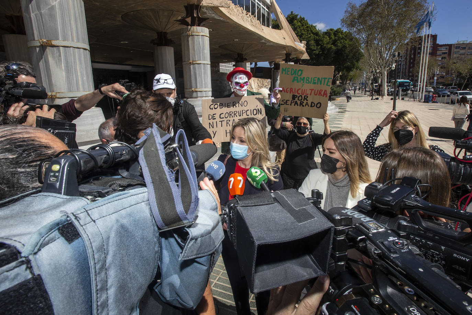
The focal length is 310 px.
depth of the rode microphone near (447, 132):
157 centimeters
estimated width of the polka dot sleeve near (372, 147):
19 centimeters
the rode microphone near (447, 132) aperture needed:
6 centimeters
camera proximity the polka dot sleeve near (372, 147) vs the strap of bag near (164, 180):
the strap of bag
